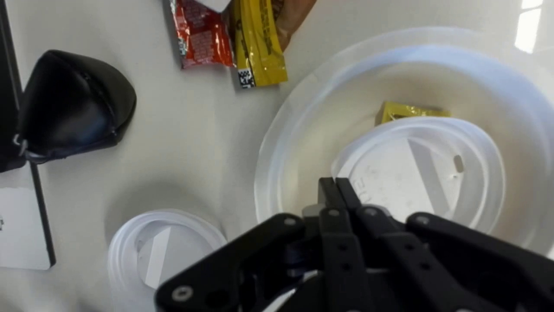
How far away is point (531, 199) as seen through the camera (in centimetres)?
17.8

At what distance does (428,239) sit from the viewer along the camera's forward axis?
0.113 meters

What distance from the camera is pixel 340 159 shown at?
199 millimetres

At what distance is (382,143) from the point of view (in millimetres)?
194

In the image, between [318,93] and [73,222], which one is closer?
[318,93]

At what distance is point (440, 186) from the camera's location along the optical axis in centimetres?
19.7

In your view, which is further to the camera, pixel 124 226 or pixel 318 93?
pixel 124 226

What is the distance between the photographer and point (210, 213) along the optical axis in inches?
8.91

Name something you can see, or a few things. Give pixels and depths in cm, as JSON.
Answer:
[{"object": "white lid", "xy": [389, 177], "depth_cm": 19.9}, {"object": "yellow packet", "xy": [409, 111], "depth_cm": 18.7}]

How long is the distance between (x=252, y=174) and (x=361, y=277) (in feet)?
0.453

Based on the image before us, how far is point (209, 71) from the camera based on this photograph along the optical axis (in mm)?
200

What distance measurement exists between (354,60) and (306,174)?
78 mm

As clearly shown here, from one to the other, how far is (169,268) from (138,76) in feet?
0.453

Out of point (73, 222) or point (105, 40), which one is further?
point (73, 222)

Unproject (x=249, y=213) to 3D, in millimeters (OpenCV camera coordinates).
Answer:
(-21, 39, 223)

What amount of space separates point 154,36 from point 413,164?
0.179m

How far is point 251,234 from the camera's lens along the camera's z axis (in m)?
0.112

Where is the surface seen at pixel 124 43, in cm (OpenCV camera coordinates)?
(-9.8, -7.3, 20.2)
